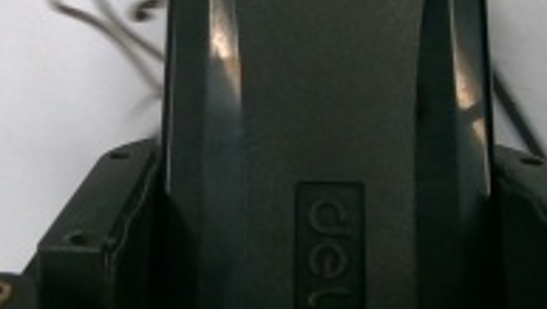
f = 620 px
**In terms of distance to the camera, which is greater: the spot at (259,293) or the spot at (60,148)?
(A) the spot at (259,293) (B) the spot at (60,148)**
B

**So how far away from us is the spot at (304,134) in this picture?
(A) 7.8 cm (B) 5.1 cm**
A

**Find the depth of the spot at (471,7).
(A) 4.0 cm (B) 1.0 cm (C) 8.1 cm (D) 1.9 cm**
C

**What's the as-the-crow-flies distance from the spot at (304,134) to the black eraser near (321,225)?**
1.2 cm

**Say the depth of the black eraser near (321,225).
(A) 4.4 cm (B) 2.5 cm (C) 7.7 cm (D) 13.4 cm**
C

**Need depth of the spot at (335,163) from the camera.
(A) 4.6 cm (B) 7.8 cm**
B

